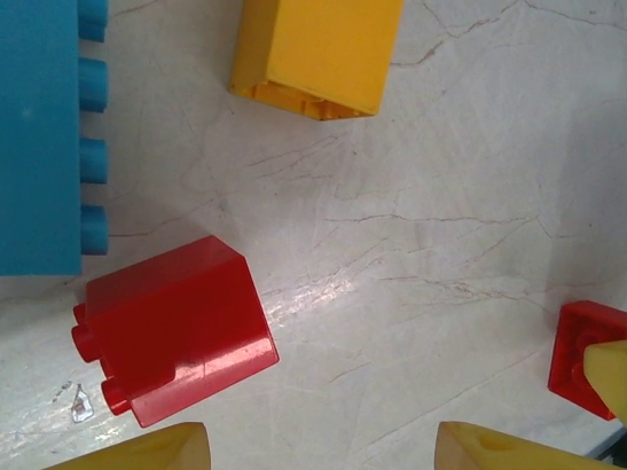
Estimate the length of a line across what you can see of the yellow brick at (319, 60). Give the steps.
True size: about 4.2 cm
Opposite edges: (234, 60), (390, 60)
Size in the image = 390 - 234 = 156 px
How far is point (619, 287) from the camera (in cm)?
24.2
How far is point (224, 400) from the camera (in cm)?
15.3
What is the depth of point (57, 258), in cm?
9.2
